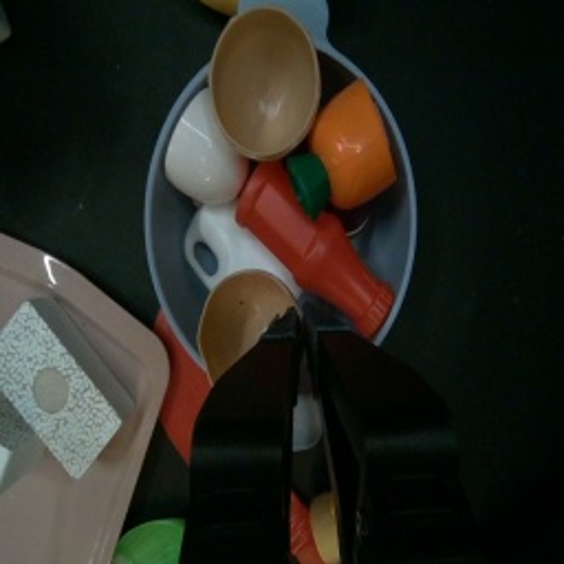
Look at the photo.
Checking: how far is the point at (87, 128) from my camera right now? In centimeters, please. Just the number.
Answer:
19.7
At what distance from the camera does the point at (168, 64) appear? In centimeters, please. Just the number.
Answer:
19.5
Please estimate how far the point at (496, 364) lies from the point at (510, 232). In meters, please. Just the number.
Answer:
0.062
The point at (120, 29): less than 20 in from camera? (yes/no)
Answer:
Yes.
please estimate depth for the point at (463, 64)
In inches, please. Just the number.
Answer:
8.1
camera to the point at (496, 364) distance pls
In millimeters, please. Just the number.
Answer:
214
